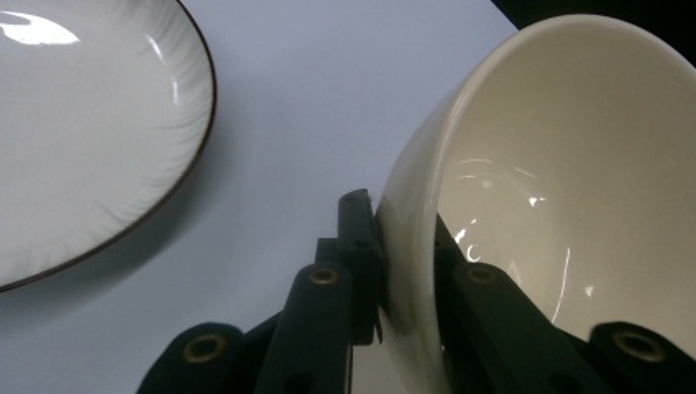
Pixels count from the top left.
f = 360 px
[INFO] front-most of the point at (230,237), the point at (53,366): point at (53,366)
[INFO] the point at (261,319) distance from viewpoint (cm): 16.2
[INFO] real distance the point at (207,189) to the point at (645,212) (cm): 17.4
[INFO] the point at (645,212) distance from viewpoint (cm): 10.6
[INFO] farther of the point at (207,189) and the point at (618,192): point at (207,189)
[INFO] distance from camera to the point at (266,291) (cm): 16.8
